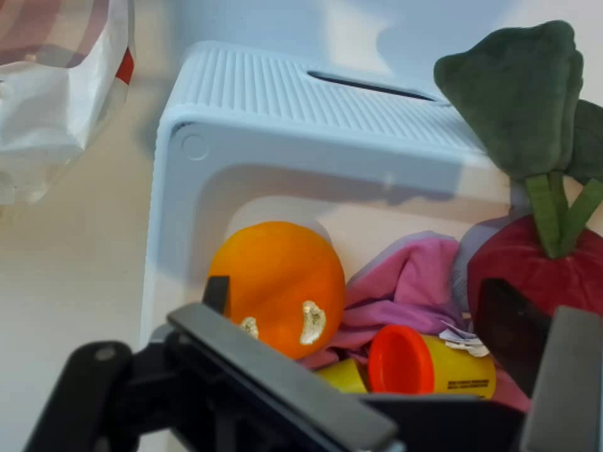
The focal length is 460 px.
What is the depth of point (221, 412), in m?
0.10
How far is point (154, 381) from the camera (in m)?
0.11
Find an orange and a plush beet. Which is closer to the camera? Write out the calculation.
Orange: at (276, 258), depth ≈ 25.8 cm
Plush beet: at (583, 281), depth ≈ 22.0 cm
Comparison: 22.0 < 25.8
Closer to the camera: plush beet
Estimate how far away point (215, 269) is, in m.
0.27
